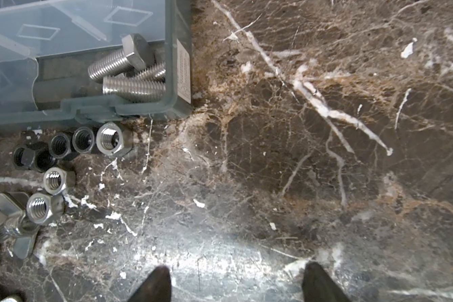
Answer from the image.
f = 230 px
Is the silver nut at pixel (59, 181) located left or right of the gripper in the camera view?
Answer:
left
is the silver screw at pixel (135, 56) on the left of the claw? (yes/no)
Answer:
yes
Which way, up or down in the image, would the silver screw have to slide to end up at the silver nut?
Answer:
down
